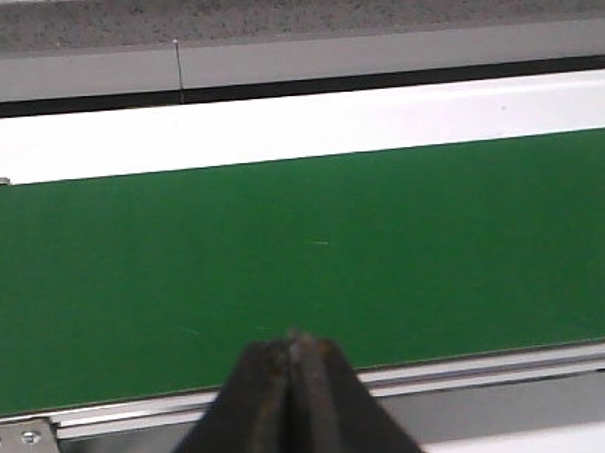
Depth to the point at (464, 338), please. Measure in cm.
roughly 32.5cm
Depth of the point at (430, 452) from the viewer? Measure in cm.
roughly 36.0cm
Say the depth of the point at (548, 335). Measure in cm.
roughly 32.6cm
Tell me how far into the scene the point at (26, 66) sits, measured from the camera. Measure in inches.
roughly 21.1in
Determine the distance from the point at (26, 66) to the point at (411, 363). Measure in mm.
roughly 382mm
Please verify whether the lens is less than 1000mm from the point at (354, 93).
yep
